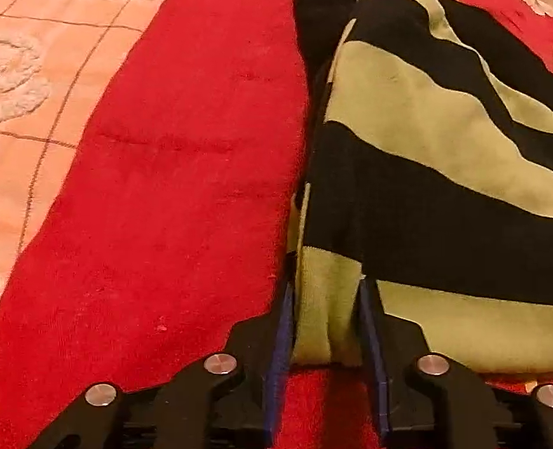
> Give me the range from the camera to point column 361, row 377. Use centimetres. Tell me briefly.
The camera is separated from point column 361, row 377 by 12.2 centimetres.
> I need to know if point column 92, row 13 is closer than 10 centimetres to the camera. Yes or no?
No.
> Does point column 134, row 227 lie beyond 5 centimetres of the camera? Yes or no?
Yes.
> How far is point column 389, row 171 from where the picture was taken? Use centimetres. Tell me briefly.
The camera sees point column 389, row 171 at a depth of 12.9 centimetres.
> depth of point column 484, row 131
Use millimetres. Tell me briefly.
The distance from the camera to point column 484, row 131 is 151 millimetres.
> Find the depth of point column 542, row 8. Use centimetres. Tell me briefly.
The camera is separated from point column 542, row 8 by 37.5 centimetres.
